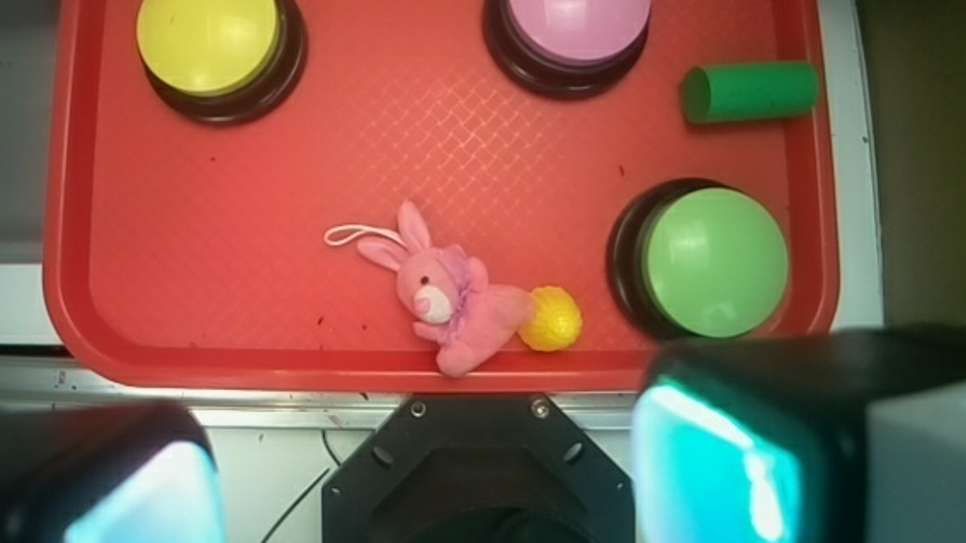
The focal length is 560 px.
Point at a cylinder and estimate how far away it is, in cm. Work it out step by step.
Position in the image: (747, 92)
Endpoints: (680, 97), (818, 87)
Size in pixels = sqrt((818 - 680)^2 + (97 - 87)^2) = 138 px
True size: about 7.0 cm
Distance = focal length * true size / size in pixels = 560 * 7.0 / 138 = 28.4 cm
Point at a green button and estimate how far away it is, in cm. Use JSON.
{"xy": [711, 261], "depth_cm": 26.1}
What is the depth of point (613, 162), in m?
0.303
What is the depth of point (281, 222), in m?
0.299
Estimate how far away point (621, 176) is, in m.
0.302
